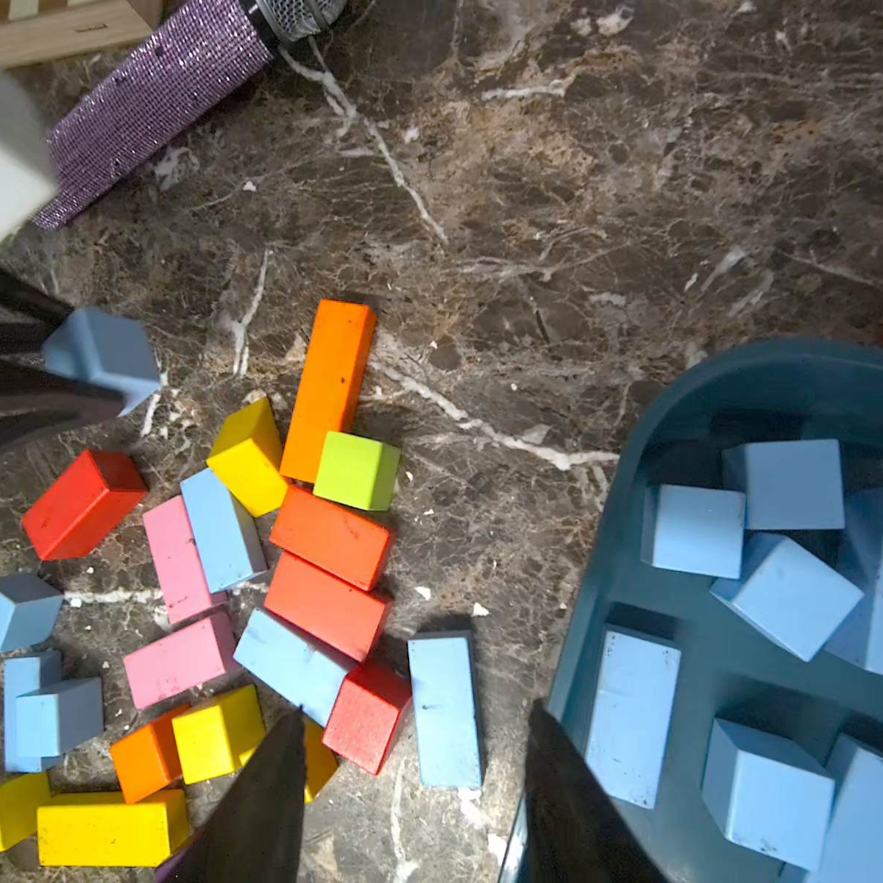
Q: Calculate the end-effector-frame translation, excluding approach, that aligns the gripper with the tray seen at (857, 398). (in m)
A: 0.152 m to the right and 0.028 m up
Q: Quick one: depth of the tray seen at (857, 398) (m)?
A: roughly 0.169 m
